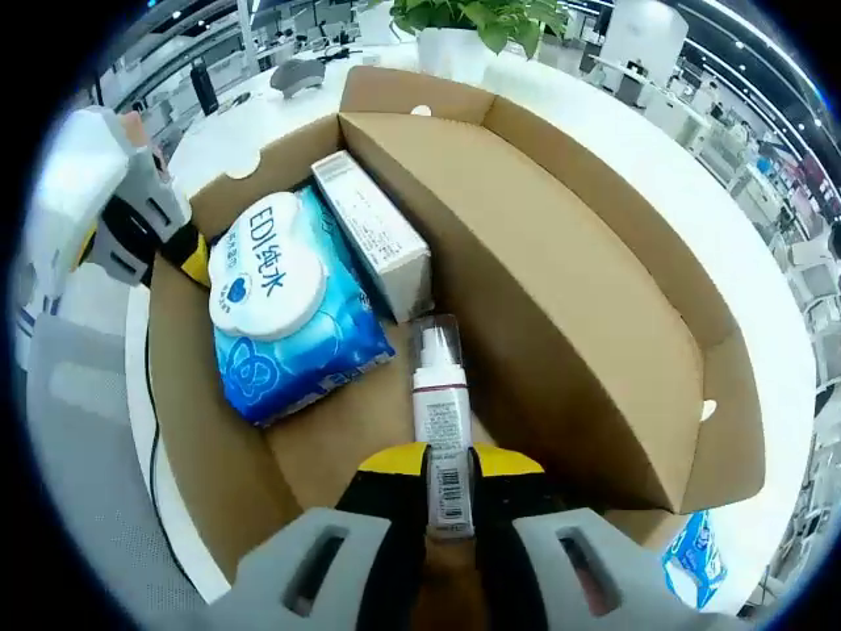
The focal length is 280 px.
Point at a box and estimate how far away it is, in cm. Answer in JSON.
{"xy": [392, 250], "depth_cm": 12.1}
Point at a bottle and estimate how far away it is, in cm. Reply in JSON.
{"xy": [439, 381], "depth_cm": 13.0}
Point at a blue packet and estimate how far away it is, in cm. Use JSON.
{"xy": [296, 327], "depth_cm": 11.3}
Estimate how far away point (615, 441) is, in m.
0.078
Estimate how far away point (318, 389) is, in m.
0.134
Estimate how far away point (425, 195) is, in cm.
11.0
